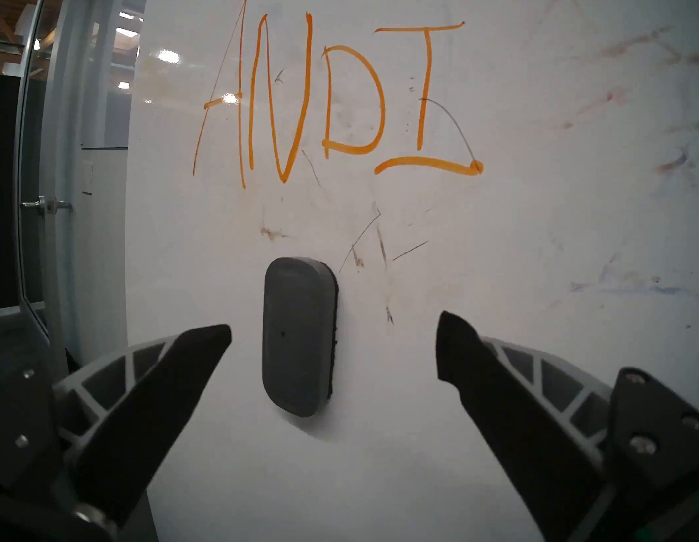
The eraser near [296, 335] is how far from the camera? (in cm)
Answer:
24.1
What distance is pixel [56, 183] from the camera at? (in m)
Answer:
1.274
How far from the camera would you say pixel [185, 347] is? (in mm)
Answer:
85
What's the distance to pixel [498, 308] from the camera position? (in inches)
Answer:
7.5
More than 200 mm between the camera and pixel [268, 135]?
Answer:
Yes.
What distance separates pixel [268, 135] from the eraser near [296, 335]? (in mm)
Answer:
166
